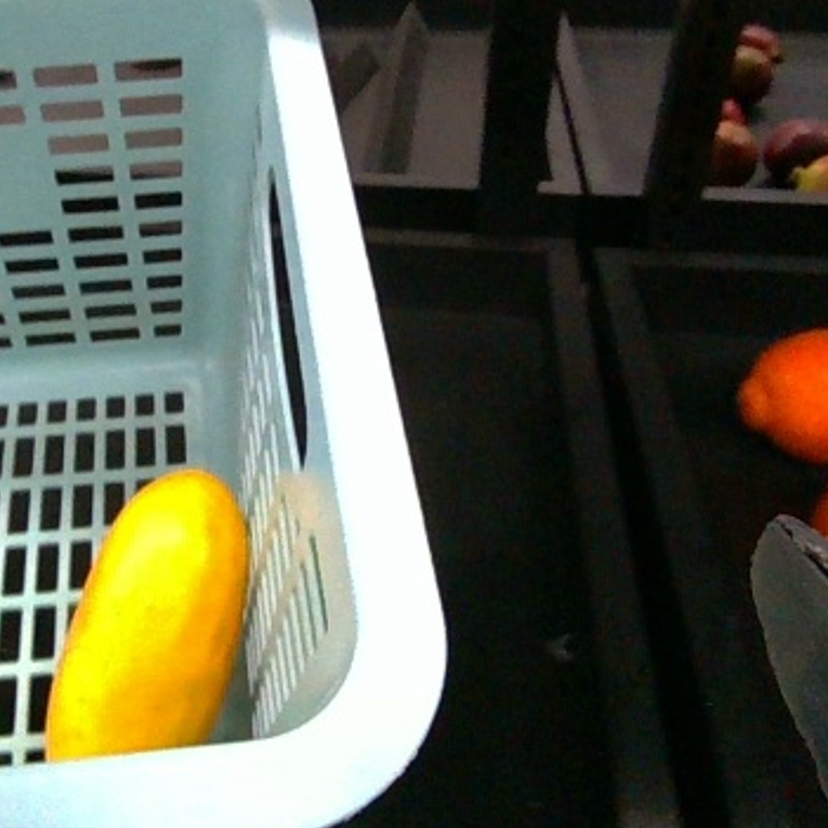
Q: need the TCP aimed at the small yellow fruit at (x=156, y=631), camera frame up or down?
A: Down.
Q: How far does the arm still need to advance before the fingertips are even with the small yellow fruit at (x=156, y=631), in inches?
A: 4.8 in.
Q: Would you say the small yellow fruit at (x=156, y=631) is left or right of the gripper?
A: Left.
